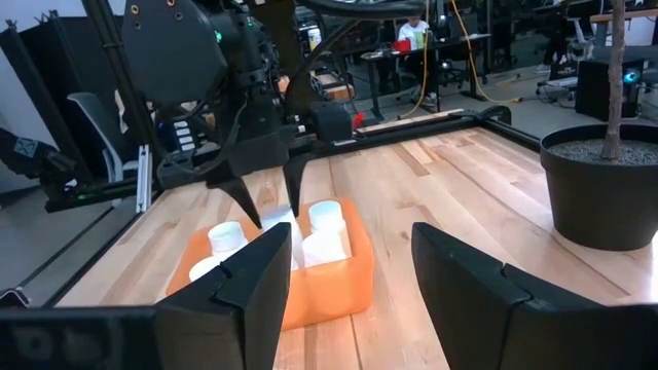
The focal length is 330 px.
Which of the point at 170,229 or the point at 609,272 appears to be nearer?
the point at 609,272

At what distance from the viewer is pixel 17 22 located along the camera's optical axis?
10.705 feet

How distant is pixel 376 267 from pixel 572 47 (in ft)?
13.70

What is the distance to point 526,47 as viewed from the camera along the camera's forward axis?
3784 mm

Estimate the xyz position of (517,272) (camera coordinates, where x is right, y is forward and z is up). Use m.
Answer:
(0.041, 0.072, -0.019)

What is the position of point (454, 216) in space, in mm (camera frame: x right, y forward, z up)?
(164, 429, -40)

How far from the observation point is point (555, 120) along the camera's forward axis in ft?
9.23

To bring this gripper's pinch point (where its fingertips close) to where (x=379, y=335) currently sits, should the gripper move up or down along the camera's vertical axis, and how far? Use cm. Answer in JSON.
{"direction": "down", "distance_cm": 10.9}

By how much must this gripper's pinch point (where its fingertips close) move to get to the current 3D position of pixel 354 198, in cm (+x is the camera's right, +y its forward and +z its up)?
(3.2, 42.2, -0.3)

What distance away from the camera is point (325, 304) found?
29.4cm

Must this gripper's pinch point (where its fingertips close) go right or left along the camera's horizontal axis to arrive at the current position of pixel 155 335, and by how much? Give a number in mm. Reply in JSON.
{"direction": "left", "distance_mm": 28}

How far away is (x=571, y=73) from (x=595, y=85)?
0.89 meters

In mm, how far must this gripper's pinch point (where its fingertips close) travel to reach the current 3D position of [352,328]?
216

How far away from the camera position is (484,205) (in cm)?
44.2

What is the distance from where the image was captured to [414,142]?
728 mm

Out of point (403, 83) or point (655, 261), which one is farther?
point (403, 83)

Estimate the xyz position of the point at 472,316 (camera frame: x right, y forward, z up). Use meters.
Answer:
(0.032, 0.073, -0.029)

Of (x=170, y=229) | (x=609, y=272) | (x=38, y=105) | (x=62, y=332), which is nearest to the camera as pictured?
(x=62, y=332)

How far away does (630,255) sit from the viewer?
312mm

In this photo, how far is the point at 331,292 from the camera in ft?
0.94

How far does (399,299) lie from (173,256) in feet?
1.06

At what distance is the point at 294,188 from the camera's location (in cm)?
34.2

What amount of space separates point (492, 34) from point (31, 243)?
474.3 centimetres

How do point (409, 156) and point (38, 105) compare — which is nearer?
point (409, 156)

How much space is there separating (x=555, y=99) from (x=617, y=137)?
3.72m

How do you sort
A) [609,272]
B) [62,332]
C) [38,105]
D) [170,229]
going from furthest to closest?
[38,105]
[170,229]
[609,272]
[62,332]

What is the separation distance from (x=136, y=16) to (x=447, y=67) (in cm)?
407.9
